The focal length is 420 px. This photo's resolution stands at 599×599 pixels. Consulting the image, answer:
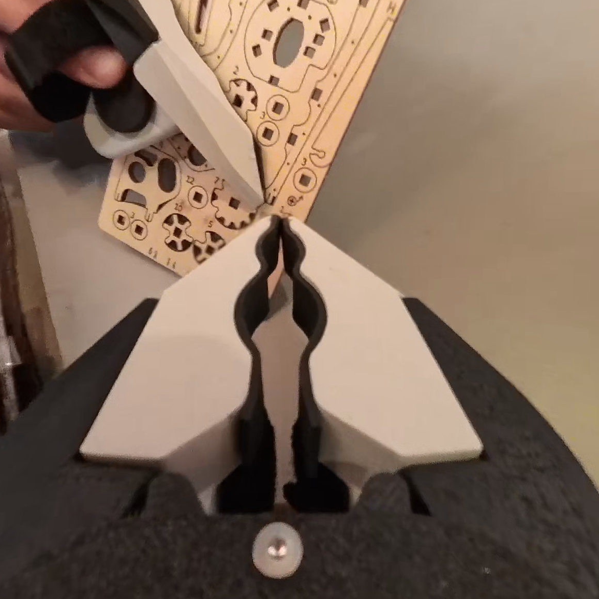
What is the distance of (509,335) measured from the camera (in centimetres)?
16.9

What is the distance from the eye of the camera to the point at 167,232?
180mm

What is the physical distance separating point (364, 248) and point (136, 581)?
0.505ft

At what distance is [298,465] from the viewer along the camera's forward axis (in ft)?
0.540

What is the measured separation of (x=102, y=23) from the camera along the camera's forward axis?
0.127 metres

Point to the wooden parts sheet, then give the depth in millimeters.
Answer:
(304,3), 138 millimeters

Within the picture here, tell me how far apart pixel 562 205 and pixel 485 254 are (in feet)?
0.131

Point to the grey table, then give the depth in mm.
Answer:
[594,196], 179 mm

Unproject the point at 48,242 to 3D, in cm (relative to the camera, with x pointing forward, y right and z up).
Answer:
(20.4, -12.6, 3.0)

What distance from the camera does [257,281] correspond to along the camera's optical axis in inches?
3.98

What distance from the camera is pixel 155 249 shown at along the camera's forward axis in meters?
0.184

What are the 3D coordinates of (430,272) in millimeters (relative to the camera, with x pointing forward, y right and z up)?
(179, 56, 13)

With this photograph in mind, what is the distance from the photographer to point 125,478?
2.47 inches

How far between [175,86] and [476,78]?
151 millimetres

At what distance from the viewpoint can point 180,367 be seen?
0.080 meters
